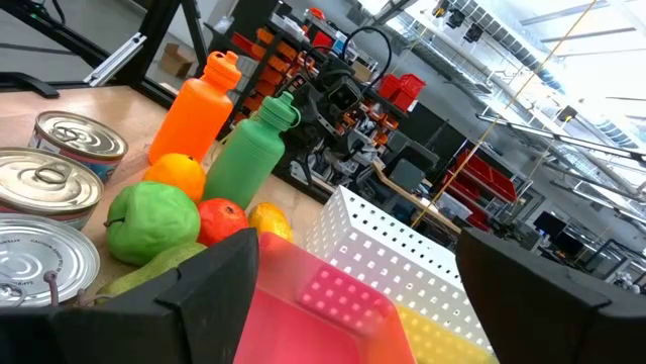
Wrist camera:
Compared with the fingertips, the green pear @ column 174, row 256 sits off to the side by 0.13 meters to the left.
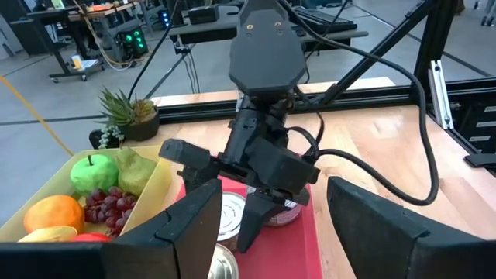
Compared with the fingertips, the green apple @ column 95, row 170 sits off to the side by 0.27 meters to the left.
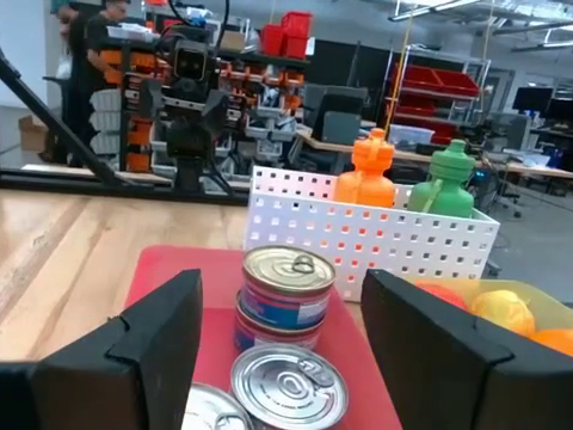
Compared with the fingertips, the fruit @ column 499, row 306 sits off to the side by 0.22 meters to the right.
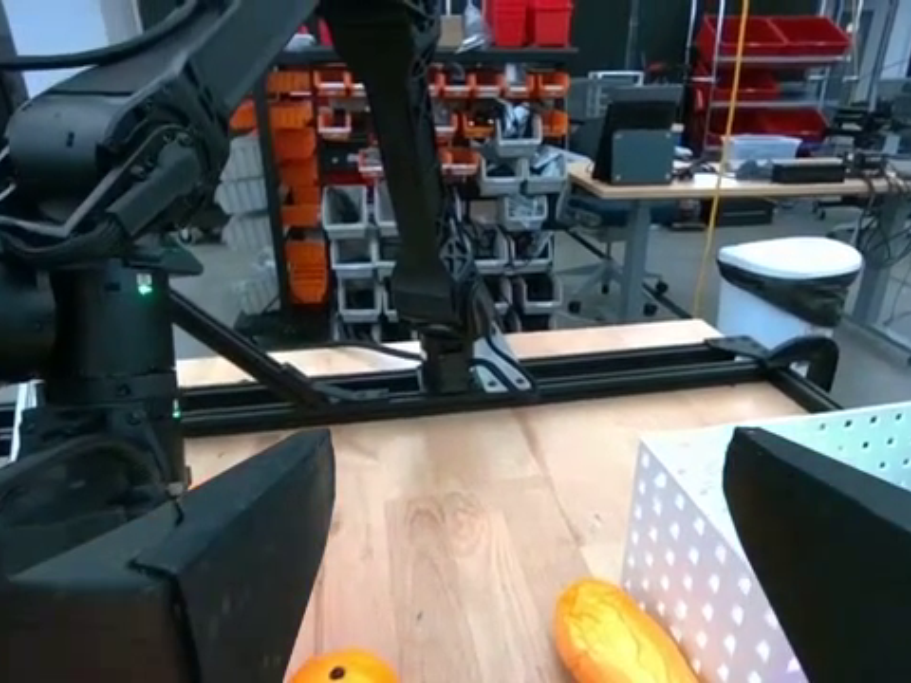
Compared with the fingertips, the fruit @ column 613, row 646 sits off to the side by 0.07 meters to the right.
